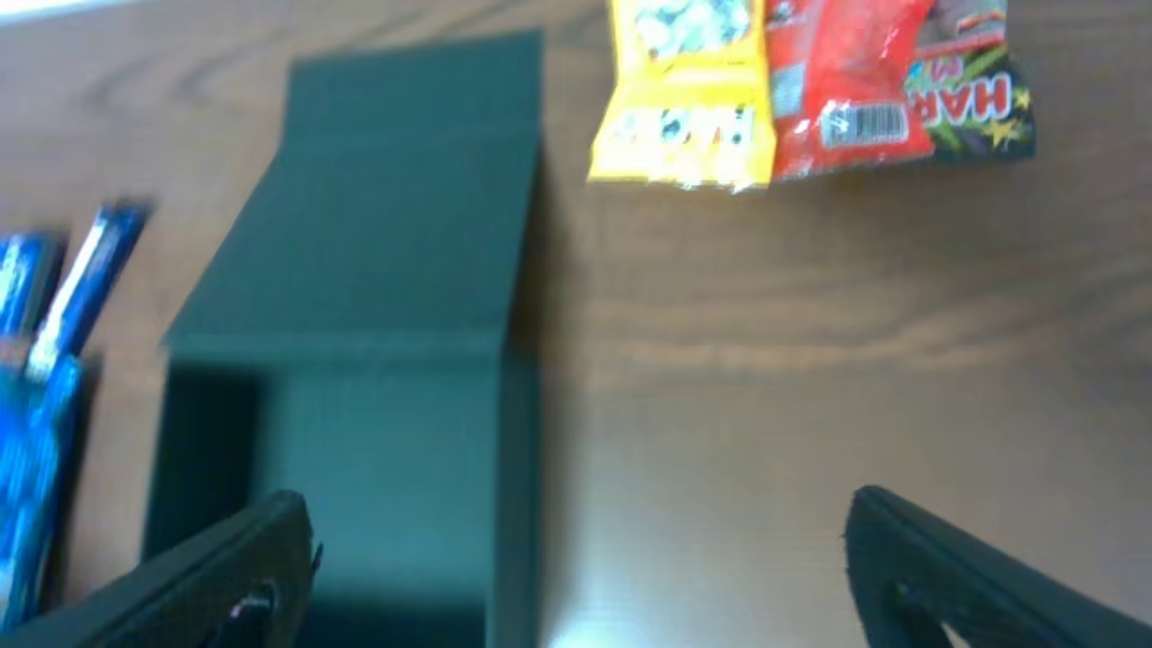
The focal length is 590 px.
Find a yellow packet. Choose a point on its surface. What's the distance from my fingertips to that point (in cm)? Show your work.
Where the fingertips would meet: pixel (569, 535), depth ≈ 9.5 cm
Yellow packet: pixel (686, 135), depth ≈ 35.3 cm
Ahead = object depth - fingertip depth = 35.3 - 9.5 = 25.8 cm
Right of the fingertips ≈ 7.0 cm
Down from the fingertips ≈ -14.7 cm
Distance = sqrt(ahead^2 + right^2 + down^2) = sqrt(25.8^2 + 7.0^2 + (-14.7)^2) = 30.5 cm
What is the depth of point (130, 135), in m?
0.46
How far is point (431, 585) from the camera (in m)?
0.35
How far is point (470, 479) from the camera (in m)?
0.36
